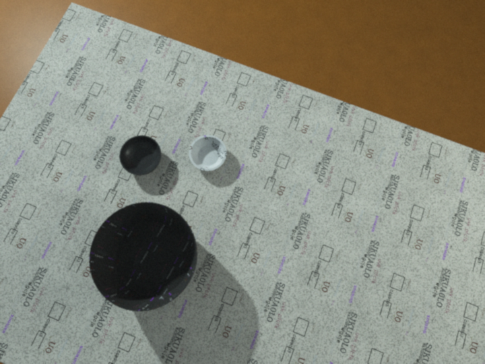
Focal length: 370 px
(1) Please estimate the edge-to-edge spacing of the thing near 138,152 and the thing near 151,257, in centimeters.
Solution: About 7.8 cm.
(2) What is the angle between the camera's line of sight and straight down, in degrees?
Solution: About 14°.
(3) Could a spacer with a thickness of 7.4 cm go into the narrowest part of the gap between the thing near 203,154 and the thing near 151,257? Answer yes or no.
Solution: Yes.
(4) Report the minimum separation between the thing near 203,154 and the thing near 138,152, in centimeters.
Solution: About 5.8 cm.
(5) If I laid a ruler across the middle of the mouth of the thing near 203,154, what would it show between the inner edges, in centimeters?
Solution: About 7.2 cm.
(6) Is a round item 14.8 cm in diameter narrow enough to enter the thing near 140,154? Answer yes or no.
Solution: No.
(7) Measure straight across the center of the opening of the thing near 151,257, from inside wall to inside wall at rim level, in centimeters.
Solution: About 19.3 cm.
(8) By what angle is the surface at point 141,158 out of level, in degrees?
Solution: About 0°.
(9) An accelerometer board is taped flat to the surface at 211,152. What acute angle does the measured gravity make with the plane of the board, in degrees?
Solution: About 90°.
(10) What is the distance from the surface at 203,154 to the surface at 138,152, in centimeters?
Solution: About 14.4 cm.
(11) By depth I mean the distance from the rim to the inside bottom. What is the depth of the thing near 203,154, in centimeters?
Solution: About 1.9 cm.
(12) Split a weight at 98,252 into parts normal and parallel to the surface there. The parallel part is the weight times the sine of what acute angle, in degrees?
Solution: About 81°.
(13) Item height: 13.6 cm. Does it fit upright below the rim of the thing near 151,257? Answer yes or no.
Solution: No.
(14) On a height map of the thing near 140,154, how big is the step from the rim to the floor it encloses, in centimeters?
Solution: About 2.5 cm.
